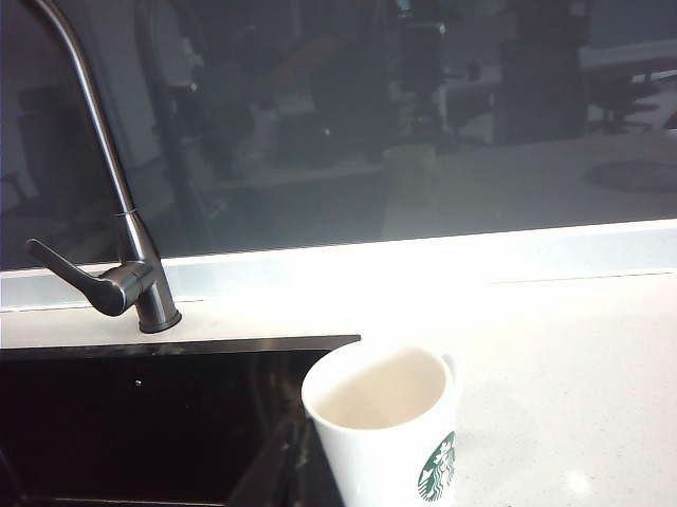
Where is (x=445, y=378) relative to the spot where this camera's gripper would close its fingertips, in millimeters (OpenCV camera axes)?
(66, 34, 173)

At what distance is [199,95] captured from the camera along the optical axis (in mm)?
535

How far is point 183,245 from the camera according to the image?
0.616 meters

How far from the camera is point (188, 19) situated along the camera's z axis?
0.504m

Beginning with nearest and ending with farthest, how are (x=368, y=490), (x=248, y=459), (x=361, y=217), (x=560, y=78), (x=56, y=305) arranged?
(x=368, y=490), (x=248, y=459), (x=560, y=78), (x=361, y=217), (x=56, y=305)

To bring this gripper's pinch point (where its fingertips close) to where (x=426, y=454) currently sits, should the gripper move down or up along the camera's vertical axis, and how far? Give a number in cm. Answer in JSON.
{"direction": "down", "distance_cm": 6.8}

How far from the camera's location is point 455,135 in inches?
19.96

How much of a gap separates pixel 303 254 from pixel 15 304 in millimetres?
433

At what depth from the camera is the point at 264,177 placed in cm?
56.1

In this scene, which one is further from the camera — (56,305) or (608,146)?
(56,305)

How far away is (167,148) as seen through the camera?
0.567 meters

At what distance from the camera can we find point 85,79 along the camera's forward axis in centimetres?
47.3

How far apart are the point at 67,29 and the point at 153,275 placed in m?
0.256

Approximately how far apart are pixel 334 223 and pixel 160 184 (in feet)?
0.718

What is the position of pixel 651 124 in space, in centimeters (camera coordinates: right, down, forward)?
(30.0, -12.5, 47.2)

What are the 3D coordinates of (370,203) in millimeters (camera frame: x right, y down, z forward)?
(30, -56, 552)

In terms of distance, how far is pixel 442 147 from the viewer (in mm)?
514

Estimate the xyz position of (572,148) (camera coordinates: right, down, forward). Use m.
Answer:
(0.233, -0.106, 0.493)

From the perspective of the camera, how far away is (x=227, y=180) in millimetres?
570

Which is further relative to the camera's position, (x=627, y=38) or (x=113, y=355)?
(x=113, y=355)

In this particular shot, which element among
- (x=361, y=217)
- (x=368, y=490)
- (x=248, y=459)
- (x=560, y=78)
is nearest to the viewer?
(x=368, y=490)

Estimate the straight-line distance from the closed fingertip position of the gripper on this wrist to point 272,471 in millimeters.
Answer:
11

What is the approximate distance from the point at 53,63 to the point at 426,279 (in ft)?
1.614

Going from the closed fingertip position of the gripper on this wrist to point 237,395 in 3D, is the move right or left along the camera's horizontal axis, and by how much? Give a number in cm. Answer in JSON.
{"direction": "left", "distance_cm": 9.4}

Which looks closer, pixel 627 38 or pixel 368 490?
pixel 368 490

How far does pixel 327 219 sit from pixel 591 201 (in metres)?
0.288

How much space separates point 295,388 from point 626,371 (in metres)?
0.278
